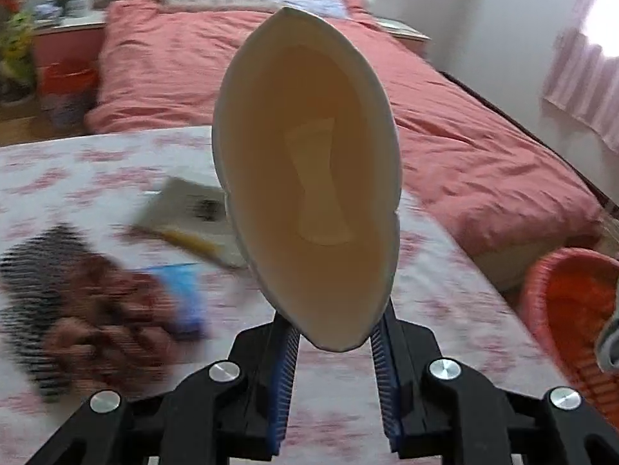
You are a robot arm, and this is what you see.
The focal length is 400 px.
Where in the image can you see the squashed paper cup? 308,184
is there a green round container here No.
